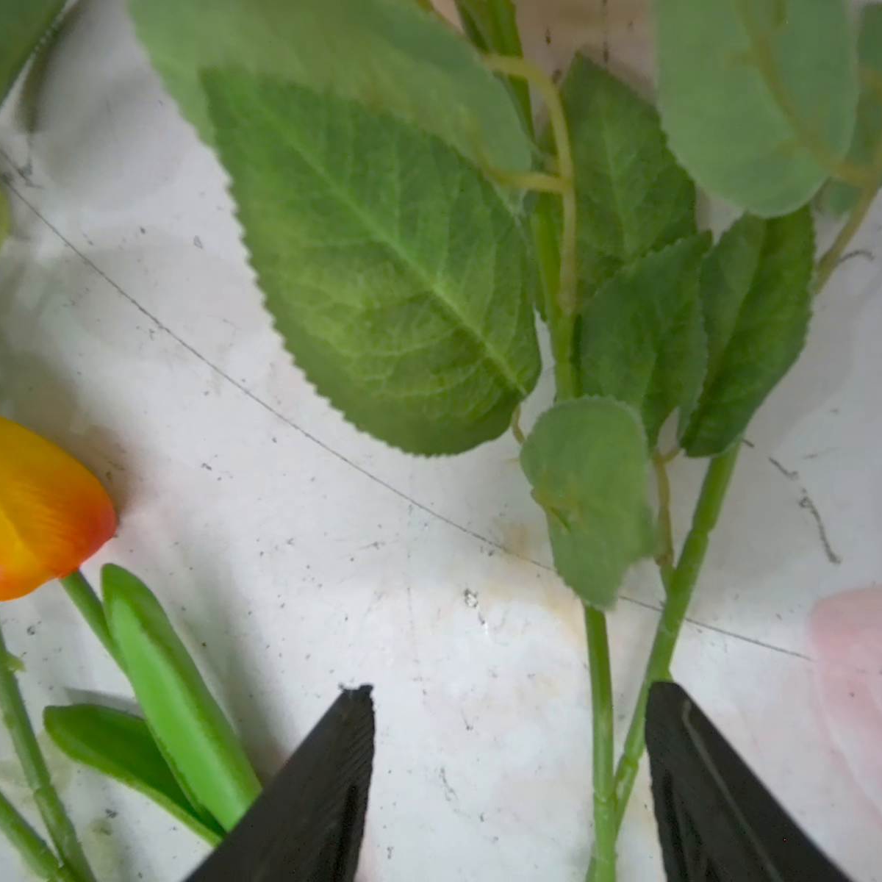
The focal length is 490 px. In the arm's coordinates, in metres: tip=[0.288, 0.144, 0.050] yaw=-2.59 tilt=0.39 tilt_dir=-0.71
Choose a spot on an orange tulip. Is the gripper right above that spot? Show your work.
Orange tulip: pixel (20, 512)
Going straight down, the gripper lands at: (525, 619)
Offset right in the picture: about -0.119 m
Offset up in the picture: about 0.028 m
Picture right, in the arm's axes = (cos(yaw), sin(yaw)) = (cos(-2.59), sin(-2.59)) = (-0.852, -0.524)
Picture up, in the arm's axes = (-sin(yaw), cos(yaw)) = (0.524, -0.852)
Move = offset right * picture right + offset up * picture up = -0.119 * (-0.852, -0.524) + 0.028 * (0.524, -0.852) = (0.116, 0.039) m
Target = tip + move = (0.288, 0.144) + (0.116, 0.039) = (0.404, 0.183) m
Distance to move = sqrt(0.116^2 + 0.039^2) = 0.122 m
Lined up (within 0.02 m)? 0.122 >= 0.02, so no
